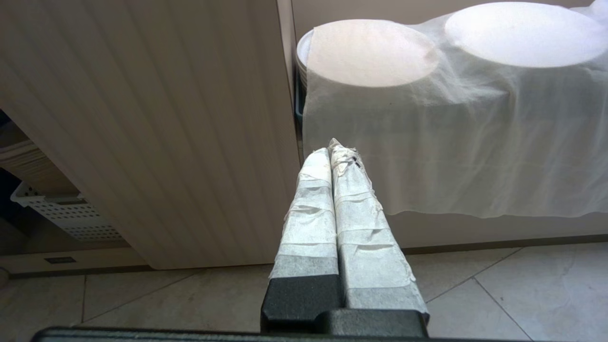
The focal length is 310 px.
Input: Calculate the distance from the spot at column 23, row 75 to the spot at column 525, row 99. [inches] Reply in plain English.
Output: I'd say 26.7 inches.
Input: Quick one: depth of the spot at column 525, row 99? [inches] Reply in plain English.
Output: That's 17.2 inches.
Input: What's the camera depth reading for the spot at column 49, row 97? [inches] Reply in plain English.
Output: That's 15.9 inches.
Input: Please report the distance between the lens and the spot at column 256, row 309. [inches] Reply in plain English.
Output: Depth: 27.6 inches.
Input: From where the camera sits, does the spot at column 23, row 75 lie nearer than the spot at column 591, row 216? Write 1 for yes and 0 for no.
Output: 1
